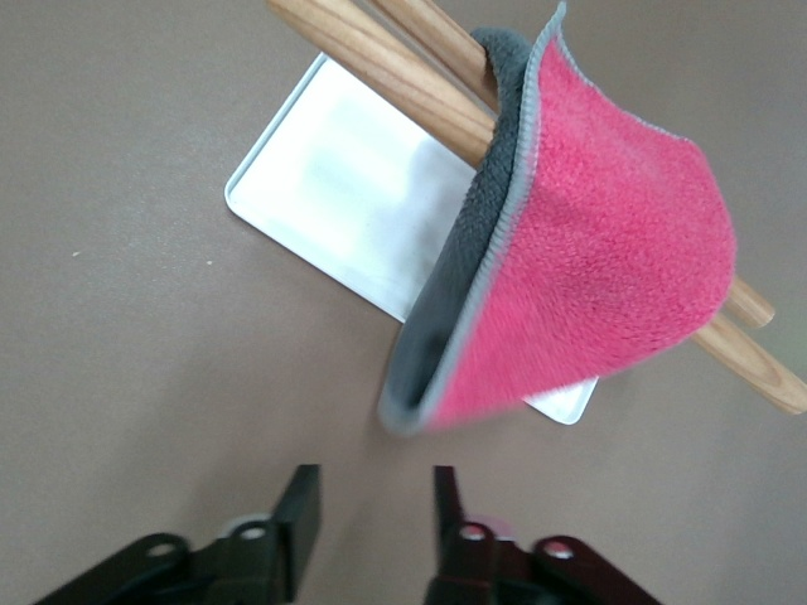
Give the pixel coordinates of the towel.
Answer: x=594, y=303
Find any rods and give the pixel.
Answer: x=404, y=77
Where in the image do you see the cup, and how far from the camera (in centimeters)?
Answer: I can't spot any cup.
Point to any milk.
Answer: I can't tell, because I don't see any milk.
